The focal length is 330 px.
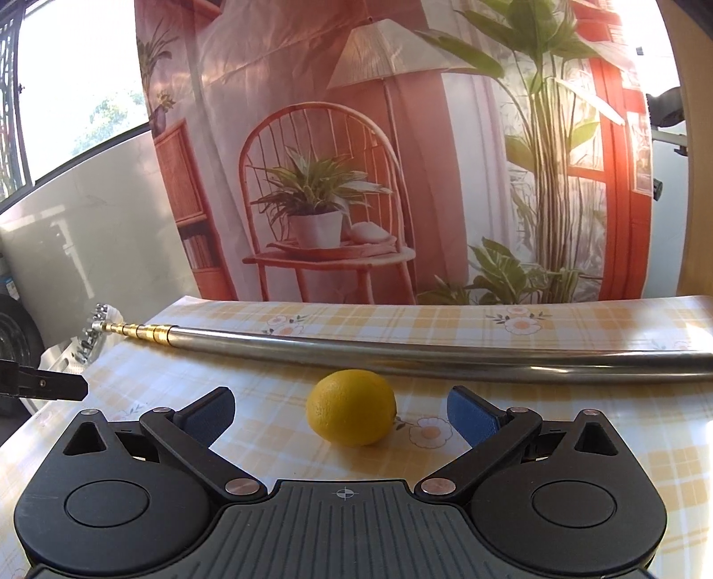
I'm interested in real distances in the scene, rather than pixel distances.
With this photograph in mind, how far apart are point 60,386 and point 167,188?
35.14 inches

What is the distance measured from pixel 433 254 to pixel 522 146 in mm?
284

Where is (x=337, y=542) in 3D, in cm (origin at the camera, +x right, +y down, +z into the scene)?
(-0.1, 3.4, 4.1)

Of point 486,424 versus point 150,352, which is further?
point 150,352

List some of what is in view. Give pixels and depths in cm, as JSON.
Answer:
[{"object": "yellow lemon", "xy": [351, 407], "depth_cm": 20.1}]

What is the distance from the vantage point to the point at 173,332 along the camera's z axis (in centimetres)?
40.2

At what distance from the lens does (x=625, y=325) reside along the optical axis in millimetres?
250

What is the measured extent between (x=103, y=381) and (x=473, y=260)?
0.670 m

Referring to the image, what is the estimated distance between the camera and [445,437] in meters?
0.211

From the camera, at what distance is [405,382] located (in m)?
0.270

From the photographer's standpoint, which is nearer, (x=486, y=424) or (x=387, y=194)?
(x=486, y=424)

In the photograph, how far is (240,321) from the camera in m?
0.450

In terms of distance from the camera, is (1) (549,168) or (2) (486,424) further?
(1) (549,168)

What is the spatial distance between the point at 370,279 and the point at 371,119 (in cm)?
34.3

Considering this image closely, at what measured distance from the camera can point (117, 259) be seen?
3.596ft

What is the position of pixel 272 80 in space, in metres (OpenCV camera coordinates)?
(-0.149, -0.494, 0.579)

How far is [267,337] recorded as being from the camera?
0.337 meters

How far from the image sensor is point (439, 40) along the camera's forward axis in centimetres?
41.5
